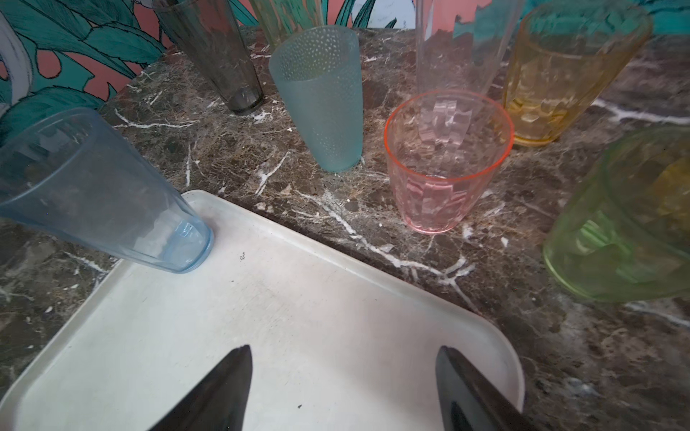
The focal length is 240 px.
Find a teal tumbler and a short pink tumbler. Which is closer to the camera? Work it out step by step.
Teal tumbler: pixel (314, 66), depth ≈ 23.8 cm
Short pink tumbler: pixel (449, 130), depth ≈ 20.5 cm
Compare the depths: 20.5 < 23.8
Closer: short pink tumbler
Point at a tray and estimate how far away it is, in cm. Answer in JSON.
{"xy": [346, 333], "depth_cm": 20.2}
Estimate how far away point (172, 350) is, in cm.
22.4
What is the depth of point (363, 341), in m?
0.20
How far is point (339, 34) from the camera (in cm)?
21.5
